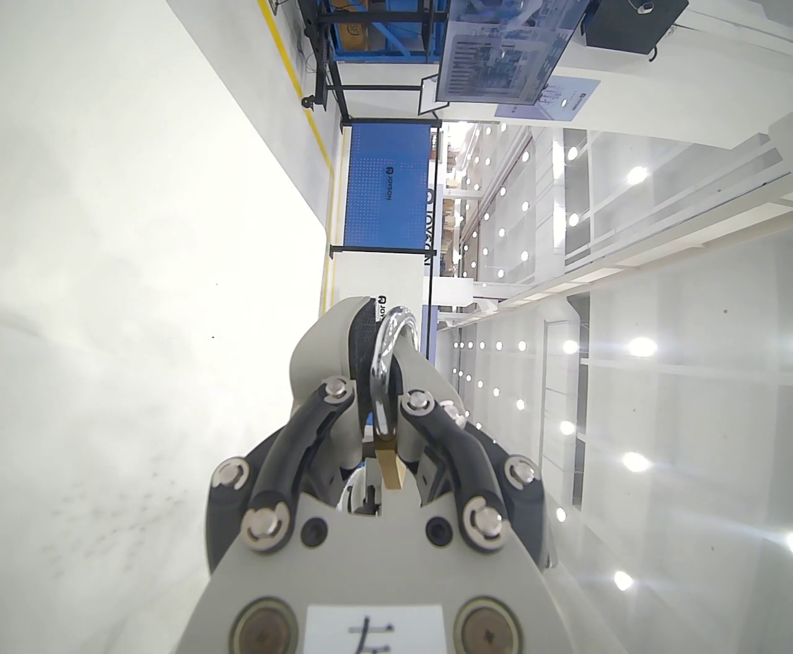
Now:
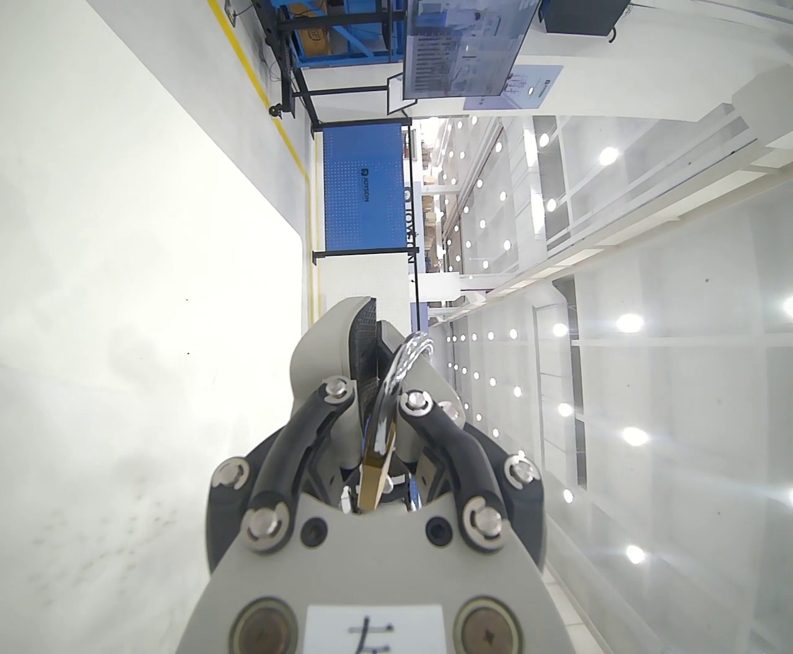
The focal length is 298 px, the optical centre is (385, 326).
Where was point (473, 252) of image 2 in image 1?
[489, 260]
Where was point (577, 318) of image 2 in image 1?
[588, 336]
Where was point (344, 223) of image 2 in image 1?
[364, 219]
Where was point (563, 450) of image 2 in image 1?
[561, 468]
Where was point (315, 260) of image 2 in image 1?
[332, 254]
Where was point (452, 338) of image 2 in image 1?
[459, 344]
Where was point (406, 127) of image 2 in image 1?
[435, 129]
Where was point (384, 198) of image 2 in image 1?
[406, 198]
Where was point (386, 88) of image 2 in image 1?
[420, 88]
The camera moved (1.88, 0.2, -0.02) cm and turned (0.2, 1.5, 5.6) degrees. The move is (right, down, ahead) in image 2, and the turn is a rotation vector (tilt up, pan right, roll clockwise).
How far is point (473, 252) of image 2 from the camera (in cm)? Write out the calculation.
In image 1: (489, 260)
Lens distortion: small
Without the rotation = (489, 260) rotated by (-0.2, -1.5, -5.6) degrees = (473, 252)
Parallax in x = 473 - 473 = 0 px, too small to triangulate
Depth ≈ 808.6 cm
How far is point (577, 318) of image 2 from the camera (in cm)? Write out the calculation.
In image 1: (588, 336)
Lens distortion: small
Without the rotation = (588, 336) rotated by (-0.2, -1.5, -5.6) degrees = (577, 318)
Parallax in x = 577 - 577 = 0 px, too small to triangulate
Depth ≈ 667.3 cm
